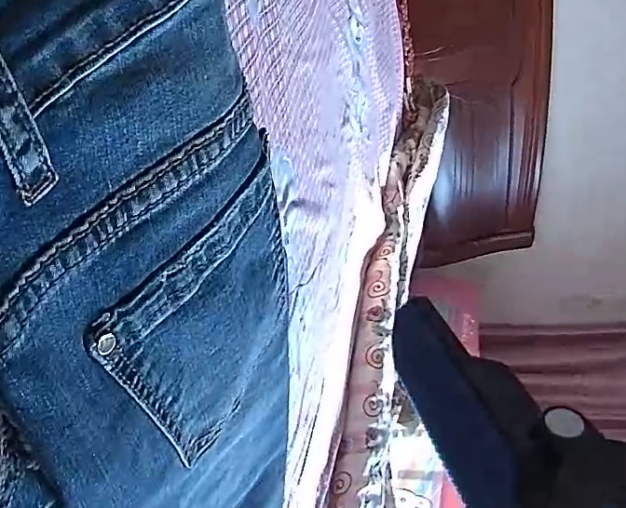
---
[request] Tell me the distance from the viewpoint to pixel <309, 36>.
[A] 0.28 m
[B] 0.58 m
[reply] [B] 0.58 m
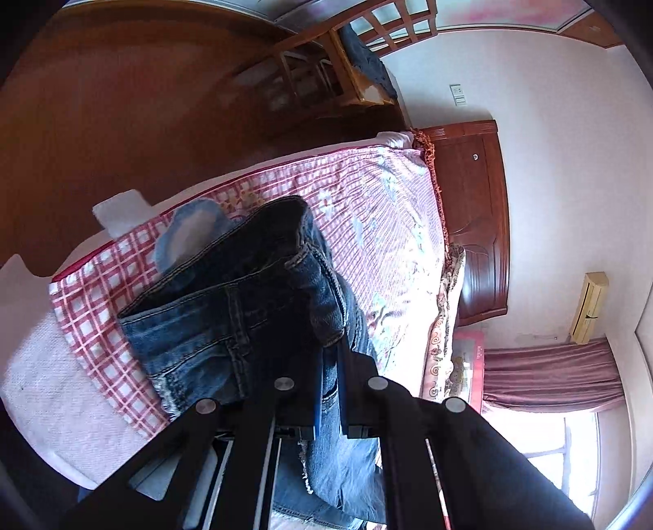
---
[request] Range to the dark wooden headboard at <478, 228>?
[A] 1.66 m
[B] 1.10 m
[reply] [A] 1.66 m
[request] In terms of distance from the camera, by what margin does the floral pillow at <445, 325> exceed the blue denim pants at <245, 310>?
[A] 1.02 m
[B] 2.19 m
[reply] [A] 1.02 m
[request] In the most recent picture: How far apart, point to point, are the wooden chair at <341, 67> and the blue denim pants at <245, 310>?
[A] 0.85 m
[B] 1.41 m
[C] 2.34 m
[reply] [A] 0.85 m
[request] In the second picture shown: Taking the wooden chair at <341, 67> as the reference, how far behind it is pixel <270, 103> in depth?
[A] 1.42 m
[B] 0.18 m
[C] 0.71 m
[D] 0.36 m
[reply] [D] 0.36 m
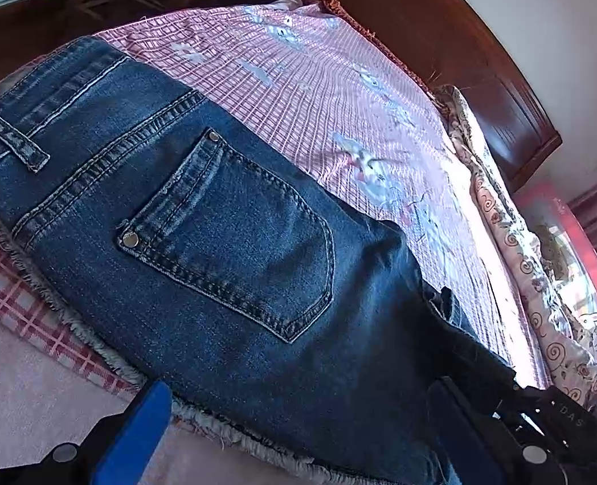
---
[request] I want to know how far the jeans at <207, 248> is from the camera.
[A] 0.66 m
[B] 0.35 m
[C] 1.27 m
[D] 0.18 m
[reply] [D] 0.18 m
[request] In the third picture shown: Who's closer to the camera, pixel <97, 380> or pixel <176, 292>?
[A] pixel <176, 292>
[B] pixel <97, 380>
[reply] [B] pixel <97, 380>
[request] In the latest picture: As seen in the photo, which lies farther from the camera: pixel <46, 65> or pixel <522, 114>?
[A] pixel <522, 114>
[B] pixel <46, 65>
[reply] [A] pixel <522, 114>
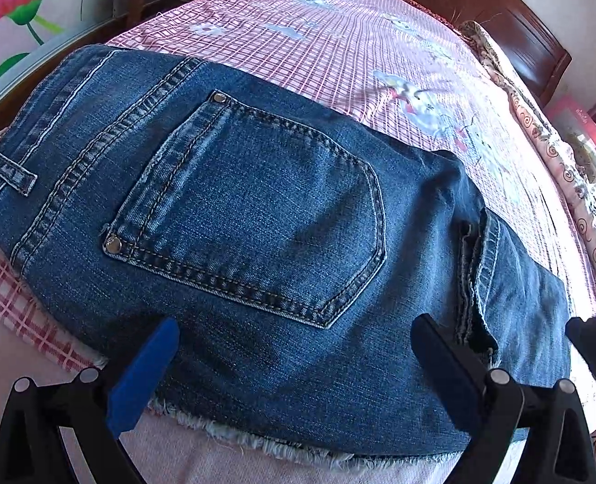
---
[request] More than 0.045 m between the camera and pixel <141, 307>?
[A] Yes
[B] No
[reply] [A] Yes
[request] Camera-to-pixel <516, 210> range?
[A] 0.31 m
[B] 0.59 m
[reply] [A] 0.31 m
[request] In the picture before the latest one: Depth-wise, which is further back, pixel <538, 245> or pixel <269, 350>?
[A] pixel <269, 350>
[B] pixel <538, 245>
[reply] [B] pixel <538, 245>
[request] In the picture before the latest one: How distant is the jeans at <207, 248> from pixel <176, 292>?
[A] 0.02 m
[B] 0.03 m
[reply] [B] 0.03 m
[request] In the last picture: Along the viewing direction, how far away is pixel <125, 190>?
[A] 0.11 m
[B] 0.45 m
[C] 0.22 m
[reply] [A] 0.11 m
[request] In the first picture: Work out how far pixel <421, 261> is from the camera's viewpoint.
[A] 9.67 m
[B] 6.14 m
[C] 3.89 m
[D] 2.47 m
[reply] [D] 2.47 m
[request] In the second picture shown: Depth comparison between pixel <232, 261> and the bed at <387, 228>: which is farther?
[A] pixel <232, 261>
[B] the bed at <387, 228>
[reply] [B] the bed at <387, 228>
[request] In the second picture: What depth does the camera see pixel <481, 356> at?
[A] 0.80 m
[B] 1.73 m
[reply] [B] 1.73 m
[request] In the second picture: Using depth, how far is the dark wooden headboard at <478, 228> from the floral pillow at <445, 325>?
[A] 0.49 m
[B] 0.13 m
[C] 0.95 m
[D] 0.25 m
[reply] [C] 0.95 m
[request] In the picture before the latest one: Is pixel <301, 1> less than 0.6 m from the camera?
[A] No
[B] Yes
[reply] [A] No
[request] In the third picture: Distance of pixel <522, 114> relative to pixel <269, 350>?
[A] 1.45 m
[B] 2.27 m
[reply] [B] 2.27 m
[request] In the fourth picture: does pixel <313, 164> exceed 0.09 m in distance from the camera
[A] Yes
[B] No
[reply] [A] Yes
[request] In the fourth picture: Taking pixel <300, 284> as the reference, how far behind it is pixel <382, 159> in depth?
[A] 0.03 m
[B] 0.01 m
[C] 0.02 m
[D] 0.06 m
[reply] [D] 0.06 m
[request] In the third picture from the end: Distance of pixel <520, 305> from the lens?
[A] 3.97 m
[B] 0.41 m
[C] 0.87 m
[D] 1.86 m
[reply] [D] 1.86 m
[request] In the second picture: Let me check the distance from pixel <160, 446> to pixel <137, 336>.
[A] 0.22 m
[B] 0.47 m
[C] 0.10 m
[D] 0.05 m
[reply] [C] 0.10 m
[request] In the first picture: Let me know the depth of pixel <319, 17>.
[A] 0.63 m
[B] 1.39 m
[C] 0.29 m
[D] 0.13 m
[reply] [A] 0.63 m
